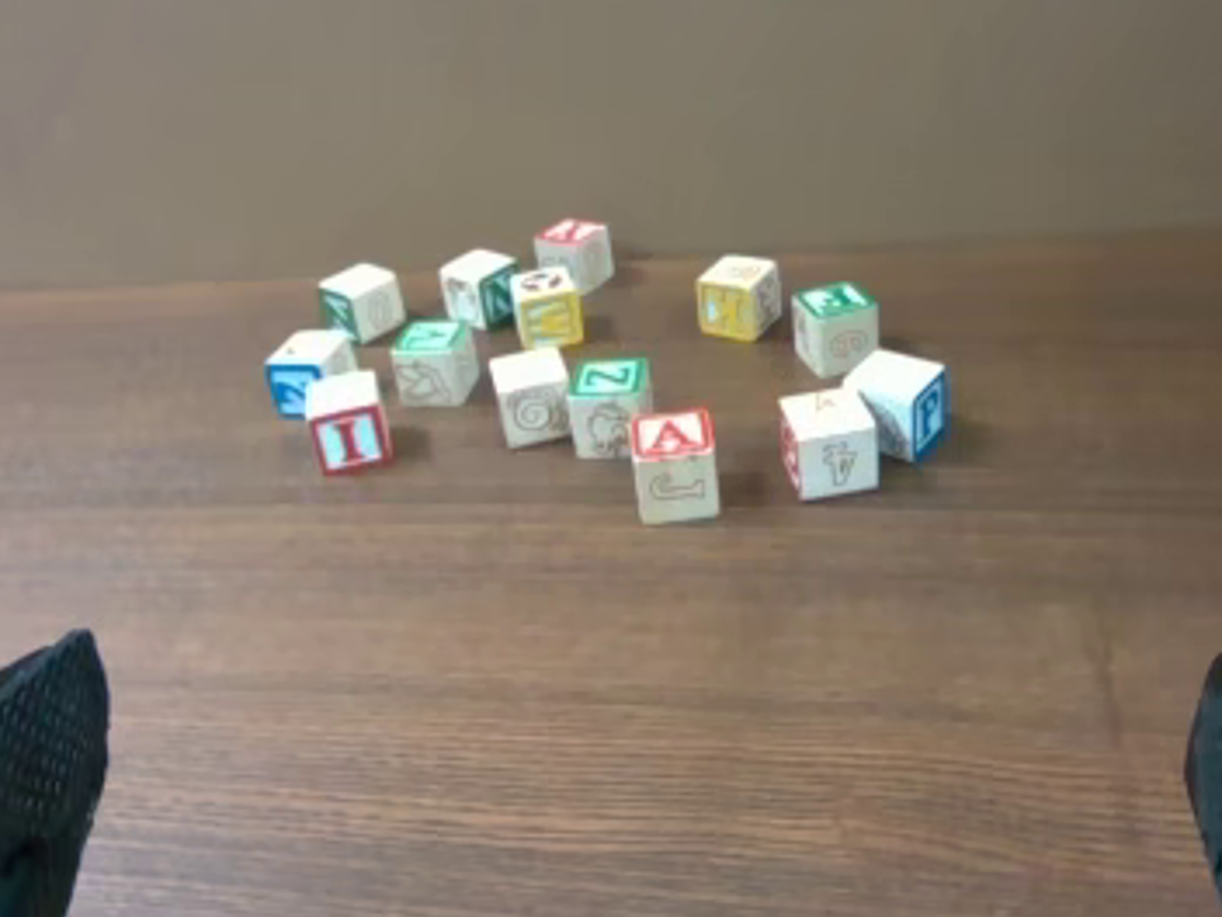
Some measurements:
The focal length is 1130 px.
**Which side of the photo, bottom or top, should a crop start from so that the green-faced cube at column 834, row 310 disappears before the plain whitish cube at column 834, row 456? Answer in JSON.**
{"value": "top"}

**If I push the stray cube at column 893, row 380 from its right side, will it move toward the centre or away from the centre of the photo? Answer in JSON.**
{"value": "toward the centre"}

**Is the horizontal gap from the green-faced cube at column 834, row 310 to the right edge bigger than half the image width? Answer in JSON.**
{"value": "no"}

